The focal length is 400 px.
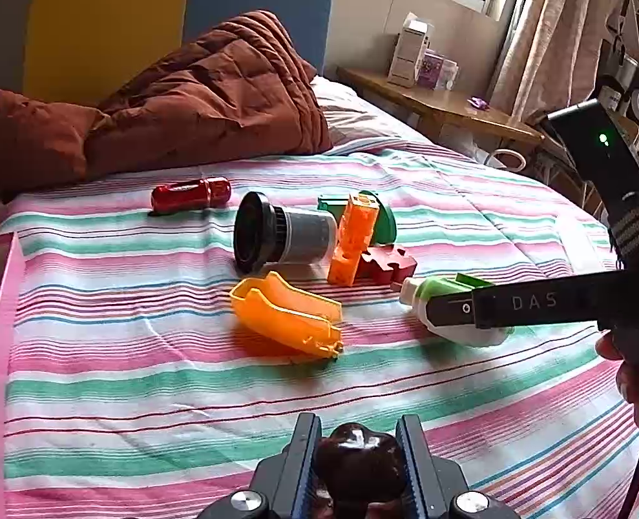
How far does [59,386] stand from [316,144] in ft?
1.456

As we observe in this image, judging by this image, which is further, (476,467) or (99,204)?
(99,204)

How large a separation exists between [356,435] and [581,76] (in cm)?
193.5

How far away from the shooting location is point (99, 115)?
37.8 cm

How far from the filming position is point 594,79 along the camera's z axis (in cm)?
137.4

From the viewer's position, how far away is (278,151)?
481mm

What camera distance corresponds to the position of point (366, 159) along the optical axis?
530 mm

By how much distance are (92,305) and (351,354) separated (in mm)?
170

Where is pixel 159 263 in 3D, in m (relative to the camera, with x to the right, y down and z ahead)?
(-0.118, 0.000, 0.276)

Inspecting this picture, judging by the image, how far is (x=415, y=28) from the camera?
1.012m

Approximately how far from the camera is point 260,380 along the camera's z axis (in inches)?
8.06

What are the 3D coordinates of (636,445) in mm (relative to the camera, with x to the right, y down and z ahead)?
(226, 125, 192)

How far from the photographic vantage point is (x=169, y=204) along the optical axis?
324 mm

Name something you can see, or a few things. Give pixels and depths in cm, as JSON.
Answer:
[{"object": "glossy dark brown toy", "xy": [360, 470], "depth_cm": 8.9}, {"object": "brown quilt", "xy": [205, 95], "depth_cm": 43.4}, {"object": "striped bedspread", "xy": [134, 399], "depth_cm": 17.7}]

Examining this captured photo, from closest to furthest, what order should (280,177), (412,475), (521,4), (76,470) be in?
(412,475) → (76,470) → (280,177) → (521,4)

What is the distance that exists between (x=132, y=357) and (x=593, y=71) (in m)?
2.000

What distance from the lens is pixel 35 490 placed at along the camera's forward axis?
0.119m

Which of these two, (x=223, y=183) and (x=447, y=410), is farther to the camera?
(x=223, y=183)
